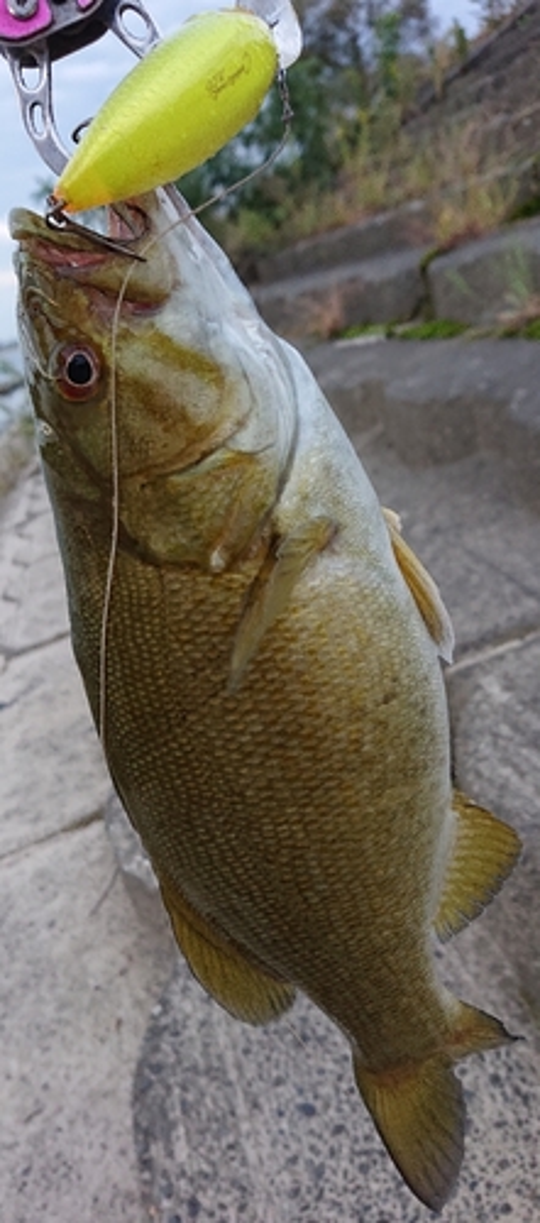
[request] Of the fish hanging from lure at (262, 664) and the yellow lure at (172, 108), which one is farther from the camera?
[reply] fish hanging from lure
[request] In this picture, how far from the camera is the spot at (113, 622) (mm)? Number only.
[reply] 492
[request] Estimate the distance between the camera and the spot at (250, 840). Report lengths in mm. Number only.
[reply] 506
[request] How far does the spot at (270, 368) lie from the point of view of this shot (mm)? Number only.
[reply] 500
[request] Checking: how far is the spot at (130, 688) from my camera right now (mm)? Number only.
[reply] 496
